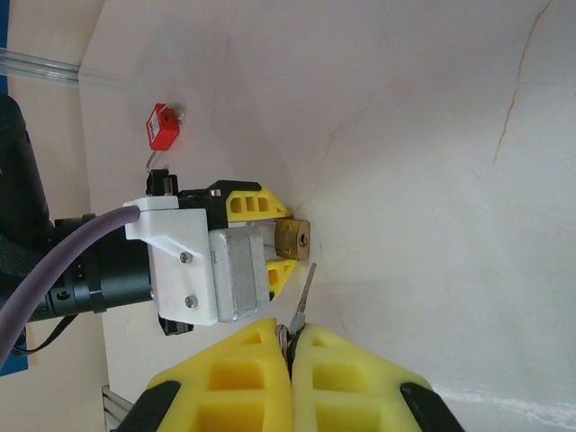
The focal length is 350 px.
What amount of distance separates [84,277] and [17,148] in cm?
7.6

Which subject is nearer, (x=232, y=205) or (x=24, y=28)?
(x=232, y=205)

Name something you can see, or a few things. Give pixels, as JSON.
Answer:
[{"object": "key", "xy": [304, 292]}]

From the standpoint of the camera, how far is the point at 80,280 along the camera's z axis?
0.619 ft

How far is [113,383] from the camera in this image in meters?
0.689

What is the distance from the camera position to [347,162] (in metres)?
0.229

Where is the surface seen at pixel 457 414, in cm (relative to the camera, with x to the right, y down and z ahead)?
(8.9, 10.3, 18.1)

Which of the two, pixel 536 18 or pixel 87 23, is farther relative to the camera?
pixel 87 23

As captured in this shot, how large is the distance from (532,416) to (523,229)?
0.083 meters

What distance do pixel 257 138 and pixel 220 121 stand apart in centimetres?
6.4

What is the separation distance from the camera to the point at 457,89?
17.4cm

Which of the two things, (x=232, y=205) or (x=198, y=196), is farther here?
(x=232, y=205)

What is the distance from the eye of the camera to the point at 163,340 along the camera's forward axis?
0.483m

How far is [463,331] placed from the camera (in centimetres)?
17.7

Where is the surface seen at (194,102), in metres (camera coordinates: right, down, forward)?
(-0.099, -0.124, 0.383)

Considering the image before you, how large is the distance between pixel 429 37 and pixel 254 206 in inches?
5.57

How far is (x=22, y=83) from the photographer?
2.542ft

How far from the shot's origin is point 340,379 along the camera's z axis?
73mm
